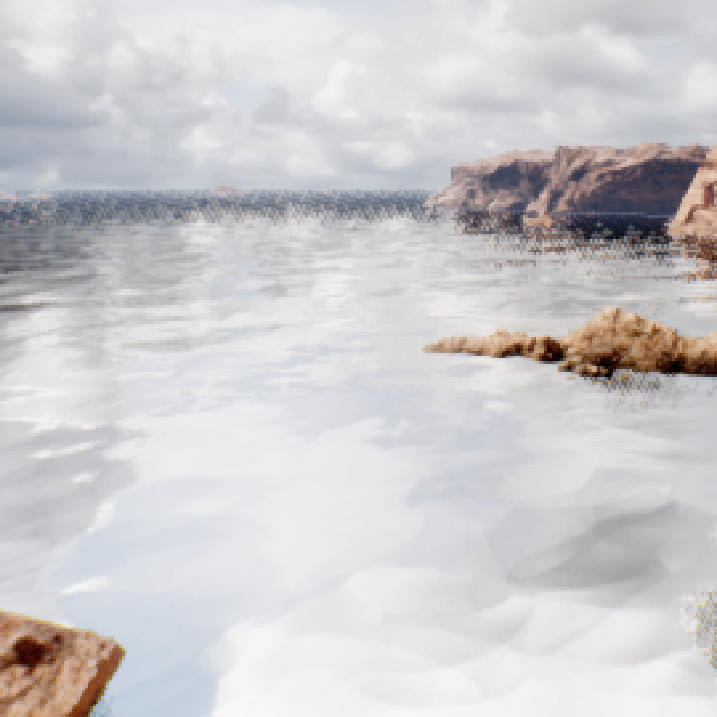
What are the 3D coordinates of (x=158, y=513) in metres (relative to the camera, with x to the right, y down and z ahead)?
(-5.09, 3.79, 25.31)

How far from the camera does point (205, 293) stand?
67139 mm

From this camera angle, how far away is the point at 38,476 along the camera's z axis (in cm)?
2873

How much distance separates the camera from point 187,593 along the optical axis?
2075 centimetres

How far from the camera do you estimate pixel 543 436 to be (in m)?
30.1

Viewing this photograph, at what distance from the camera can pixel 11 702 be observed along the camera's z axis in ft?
47.7

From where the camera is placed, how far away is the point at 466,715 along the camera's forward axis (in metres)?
15.8

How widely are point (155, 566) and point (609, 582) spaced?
34.3 feet

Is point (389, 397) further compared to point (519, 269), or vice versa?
point (519, 269)

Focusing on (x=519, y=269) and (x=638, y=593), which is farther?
(x=519, y=269)

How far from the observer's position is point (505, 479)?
86.5 feet

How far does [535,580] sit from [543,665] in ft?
10.7

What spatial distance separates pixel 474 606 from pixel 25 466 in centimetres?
1657

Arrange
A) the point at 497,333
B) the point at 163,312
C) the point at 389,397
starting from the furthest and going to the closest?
the point at 163,312 → the point at 497,333 → the point at 389,397

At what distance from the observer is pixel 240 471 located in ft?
92.6

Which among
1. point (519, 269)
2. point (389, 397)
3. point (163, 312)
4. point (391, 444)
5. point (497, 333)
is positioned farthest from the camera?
point (519, 269)

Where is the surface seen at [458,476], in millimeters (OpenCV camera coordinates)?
(3199, 3318, 26802)

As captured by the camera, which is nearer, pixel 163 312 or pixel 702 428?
pixel 702 428

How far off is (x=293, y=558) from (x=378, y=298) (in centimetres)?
4137

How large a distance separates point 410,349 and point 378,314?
1104 centimetres

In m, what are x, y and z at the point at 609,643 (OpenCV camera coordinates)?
(5.02, 5.36, 17.55)

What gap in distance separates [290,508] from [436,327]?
26.8m

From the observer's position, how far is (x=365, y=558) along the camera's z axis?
2175cm
